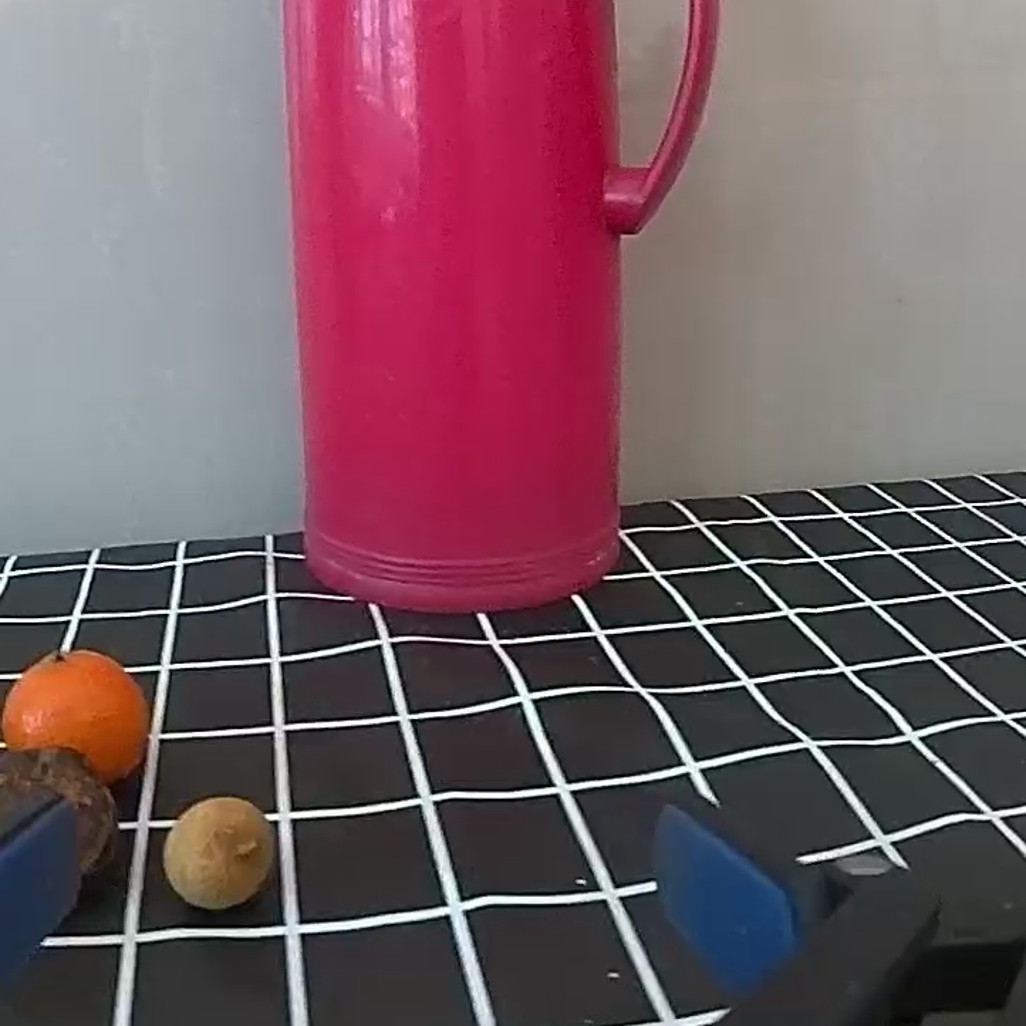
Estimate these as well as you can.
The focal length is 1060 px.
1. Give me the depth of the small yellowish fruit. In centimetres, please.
23.4
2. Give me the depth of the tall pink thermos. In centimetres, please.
34.9
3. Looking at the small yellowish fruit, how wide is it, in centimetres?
2.6
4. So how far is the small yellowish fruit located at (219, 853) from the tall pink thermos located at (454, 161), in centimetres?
24.3
